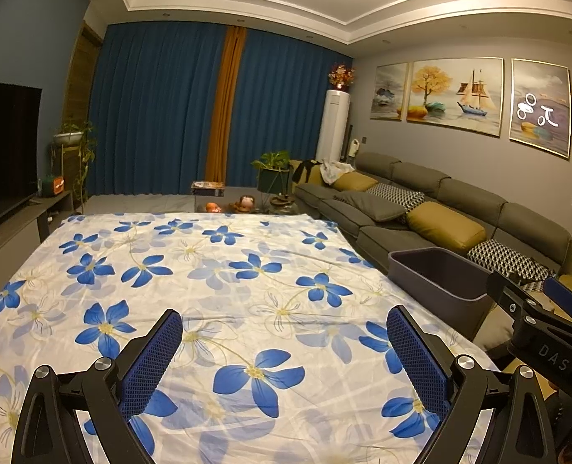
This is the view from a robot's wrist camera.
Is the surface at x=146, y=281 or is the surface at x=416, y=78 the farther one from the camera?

the surface at x=416, y=78

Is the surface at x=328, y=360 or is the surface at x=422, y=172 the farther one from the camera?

the surface at x=422, y=172

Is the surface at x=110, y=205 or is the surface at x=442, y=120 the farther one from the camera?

the surface at x=110, y=205

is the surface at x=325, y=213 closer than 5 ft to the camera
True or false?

false

